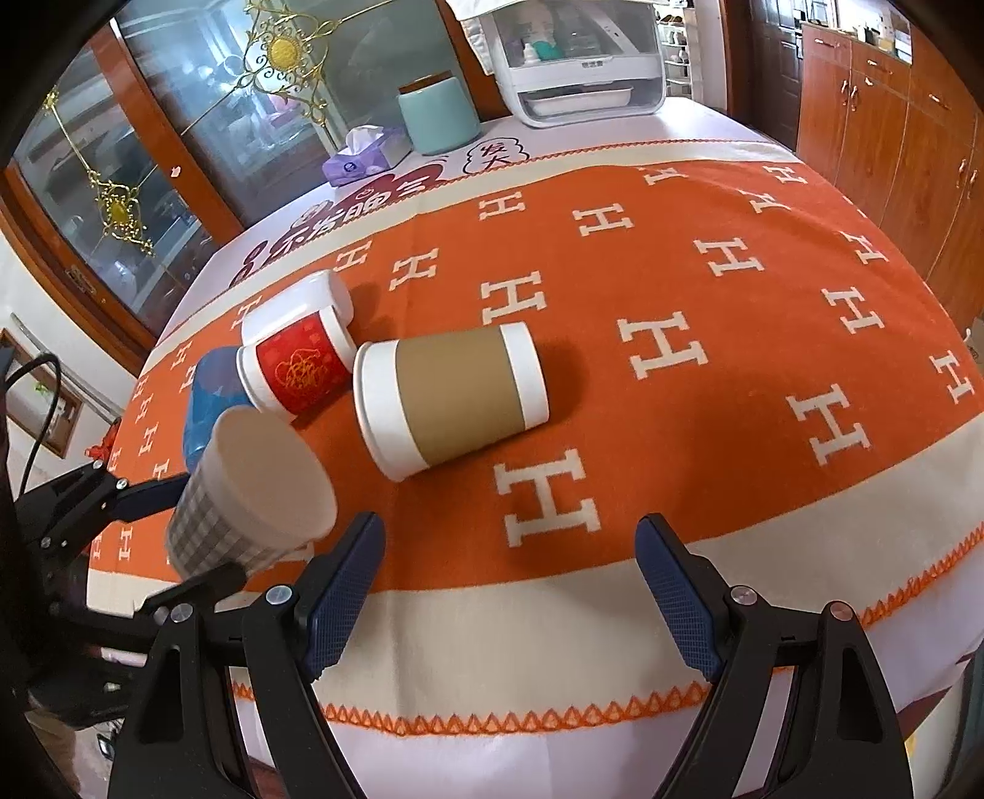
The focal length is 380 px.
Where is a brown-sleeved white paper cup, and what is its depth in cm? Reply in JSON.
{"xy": [438, 397], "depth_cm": 17.0}
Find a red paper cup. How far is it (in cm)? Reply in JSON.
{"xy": [295, 367], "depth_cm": 22.3}
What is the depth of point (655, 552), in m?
0.101
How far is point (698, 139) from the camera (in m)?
0.355
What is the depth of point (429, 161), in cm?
48.8
